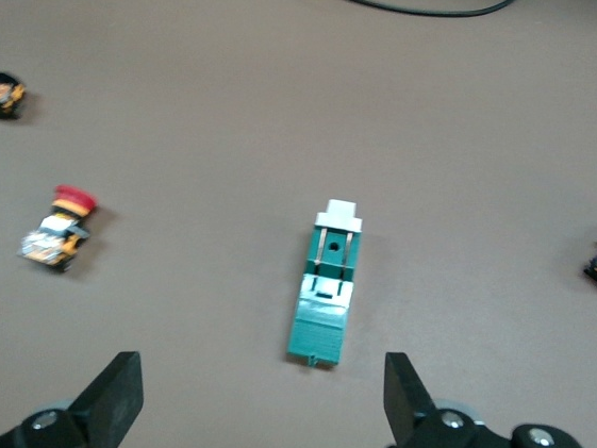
Q1. What's the distance to the spot at pixel (278, 204) from the camera position?
a: 20.1 cm b: 41.6 cm c: 86.2 cm
A1. b

Q2. Which of these is closer to the viewer: the spot at pixel (458, 98) or the spot at pixel (179, 427)?
a: the spot at pixel (179, 427) b: the spot at pixel (458, 98)
A2. a

Q3. how far apart the spot at pixel (427, 123) and the spot at pixel (545, 388)
a: 28.0 cm b: 19.3 cm
A3. a

Q4. If you measured straight from the spot at pixel (179, 427) to the spot at pixel (458, 98) with a ruler, what would you get?
a: 6.6 cm b: 12.4 cm c: 23.3 cm d: 43.8 cm
A4. d

Q5. Where along the depth axis is the spot at pixel (427, 123), counting from the camera?
a: 45.4 cm b: 21.4 cm c: 10.1 cm
A5. a

Q6. Now find how far the spot at pixel (199, 400) is from the spot at pixel (72, 296).
a: 23.5 cm b: 15.4 cm
A6. b

